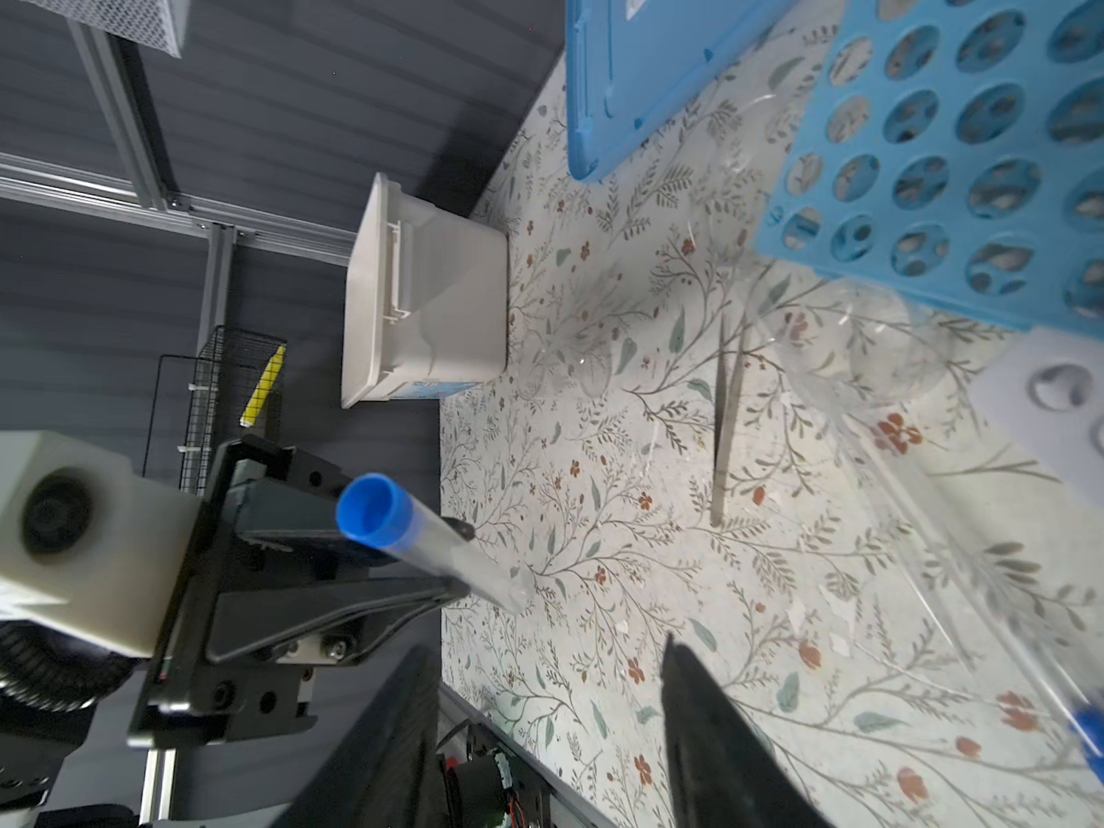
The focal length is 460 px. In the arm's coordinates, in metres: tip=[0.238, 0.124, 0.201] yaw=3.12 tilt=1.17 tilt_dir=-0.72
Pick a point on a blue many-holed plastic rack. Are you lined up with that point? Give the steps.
Blue many-holed plastic rack: at (1009, 174)
Where the gripper would land if lowered vertically: (960, 574)
Gap right in the image ≈ 0.046 m
Gap up in the image ≈ 0.120 m
Image right, in the arm's axes = (cos(yaw), sin(yaw)) = (cos(3.12), sin(3.12)) = (-1.000, 0.022)
Image up, in the arm's axes = (-sin(yaw), cos(yaw)) = (-0.022, -1.000)
Move = gap right · image right + gap up · image up = 0.046 · (-1.000, 0.022) + 0.120 · (-0.022, -1.000) = (-0.049, -0.119) m
Target = tip + move = (0.238, 0.124) + (-0.049, -0.119) = (0.189, 0.005) m
Length of the move = √((-0.049)² + (-0.119)²) = 0.129 m
Lined up (within 0.02 m)? 0.129 ≥ 0.02, so no
